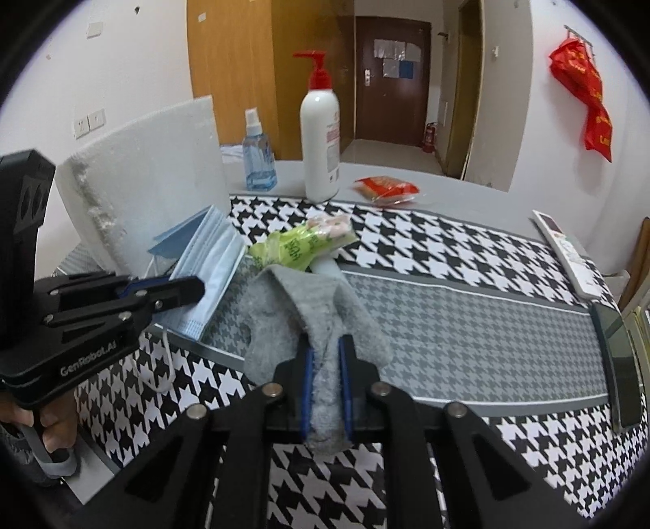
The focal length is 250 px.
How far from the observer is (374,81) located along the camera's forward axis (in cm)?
262.8

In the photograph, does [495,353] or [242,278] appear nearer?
[495,353]

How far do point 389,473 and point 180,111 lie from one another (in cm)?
29.5

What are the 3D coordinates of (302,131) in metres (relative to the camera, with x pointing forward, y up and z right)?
(0.257, 0.171, -0.027)

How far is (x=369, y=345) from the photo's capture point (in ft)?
0.340

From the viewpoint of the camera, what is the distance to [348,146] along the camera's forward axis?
2970 mm

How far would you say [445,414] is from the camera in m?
0.061

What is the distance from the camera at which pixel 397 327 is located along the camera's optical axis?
0.586 feet

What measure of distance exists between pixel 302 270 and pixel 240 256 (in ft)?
0.171

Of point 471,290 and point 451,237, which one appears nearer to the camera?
point 471,290

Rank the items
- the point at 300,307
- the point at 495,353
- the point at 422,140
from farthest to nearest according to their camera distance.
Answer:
1. the point at 422,140
2. the point at 495,353
3. the point at 300,307

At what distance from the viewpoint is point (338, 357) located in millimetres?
102

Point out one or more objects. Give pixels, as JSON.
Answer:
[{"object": "grey sock", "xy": [293, 322]}]

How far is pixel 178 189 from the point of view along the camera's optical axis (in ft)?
0.703

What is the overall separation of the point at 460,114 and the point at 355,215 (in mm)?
2557

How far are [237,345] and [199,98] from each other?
249 millimetres

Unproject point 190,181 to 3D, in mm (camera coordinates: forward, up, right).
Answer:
(226, 103, -145)

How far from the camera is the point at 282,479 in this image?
0.104 m
